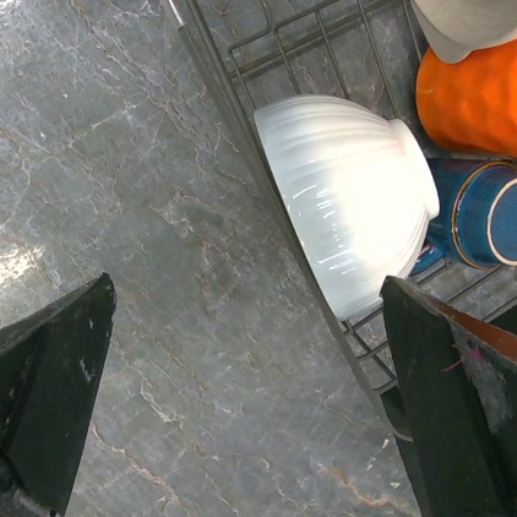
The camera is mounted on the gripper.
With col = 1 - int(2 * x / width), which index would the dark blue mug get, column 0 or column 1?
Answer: column 0
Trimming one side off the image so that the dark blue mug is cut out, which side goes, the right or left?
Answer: right
